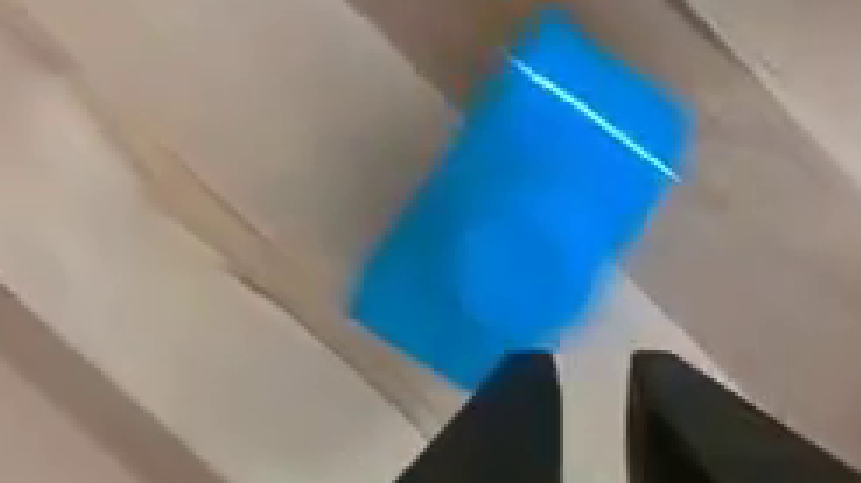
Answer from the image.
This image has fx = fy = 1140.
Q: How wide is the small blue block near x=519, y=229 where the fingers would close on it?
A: 3.4 cm
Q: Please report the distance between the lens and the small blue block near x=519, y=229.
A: 17.8 cm
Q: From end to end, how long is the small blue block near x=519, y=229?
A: 6.0 cm
